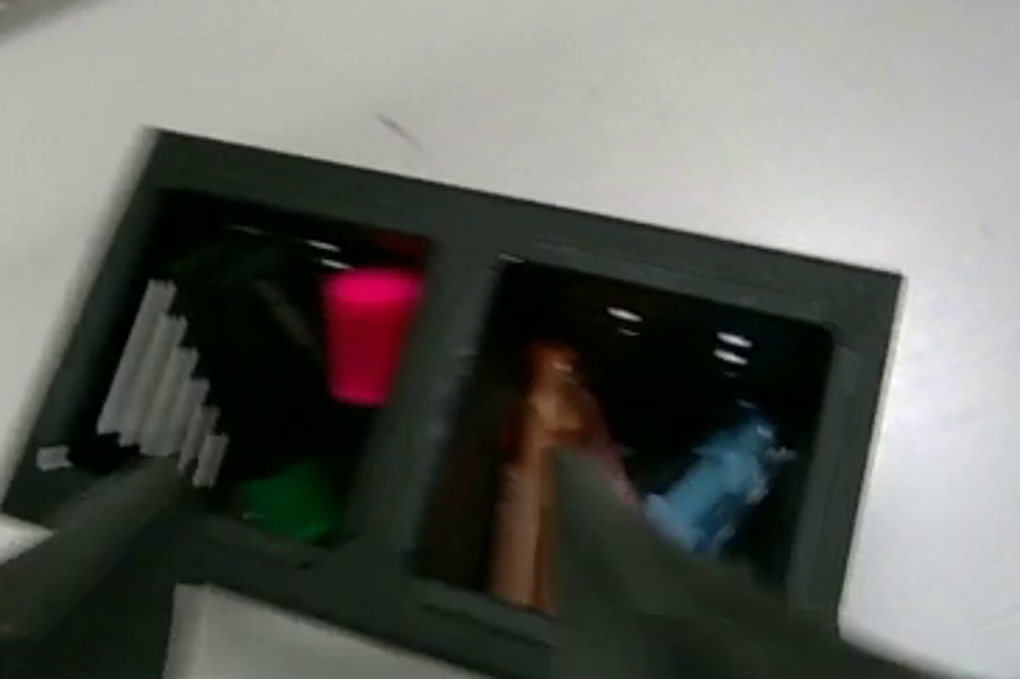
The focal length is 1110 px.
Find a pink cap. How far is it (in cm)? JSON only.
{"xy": [373, 303], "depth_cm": 27.3}
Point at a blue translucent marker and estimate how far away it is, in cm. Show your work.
Pixel: (700, 512)
Edge pixels: (693, 454), (749, 510)
Size in the image = sqrt((749 - 693)^2 + (510 - 454)^2) = 79 px
Real size ≈ 1.9 cm
Depth = focal length * real size / size in the image = 1110 * 1.9 / 79 = 26.7 cm
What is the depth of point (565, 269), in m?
0.255
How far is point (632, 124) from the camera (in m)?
0.409
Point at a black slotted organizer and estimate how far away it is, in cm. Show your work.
Pixel: (688, 325)
Edge pixels: (403, 646), (491, 196)
Size in the image = sqrt((491 - 403)^2 + (646 - 196)^2) = 459 px
Real size ≈ 10.6 cm
Depth = focal length * real size / size in the image = 1110 * 10.6 / 459 = 25.6 cm
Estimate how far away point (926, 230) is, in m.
0.372
